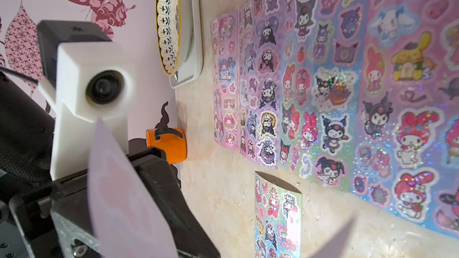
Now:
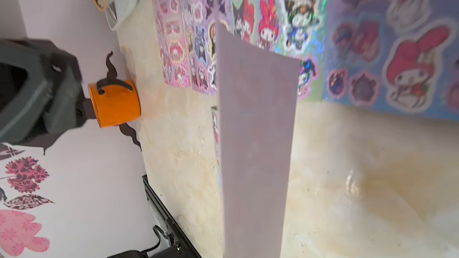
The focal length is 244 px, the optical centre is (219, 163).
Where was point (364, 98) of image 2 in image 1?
[379, 201]
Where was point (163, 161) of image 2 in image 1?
[202, 203]
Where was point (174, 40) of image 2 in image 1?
[229, 113]
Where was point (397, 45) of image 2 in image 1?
[401, 174]
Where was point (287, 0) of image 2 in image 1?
[325, 119]
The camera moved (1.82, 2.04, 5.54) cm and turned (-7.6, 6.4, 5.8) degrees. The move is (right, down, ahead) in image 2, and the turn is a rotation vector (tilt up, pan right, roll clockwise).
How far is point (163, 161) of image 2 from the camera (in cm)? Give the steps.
In image 1: (202, 203)
Lens distortion: small
With the camera's turn undone = (202, 203) rotated by (7.6, -6.4, -5.8) degrees = (177, 174)
Parallax in x = 177 - 163 = 14 px
Pixels from centre = 177 - 219 = -42 px
Depth = (focal length · move right - pixels from centre · move ahead) / parallax = (244 · 1.82 - (-42) · 5.54) / 14 = (444.08 - (-232.68)) / 14 = 676.76 / 14 = 48.3 cm
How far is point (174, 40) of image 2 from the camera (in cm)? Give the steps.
In image 1: (229, 113)
Lens distortion: small, but non-square pixels can throw off triangulation
Estimated depth ≈ 27.9 cm
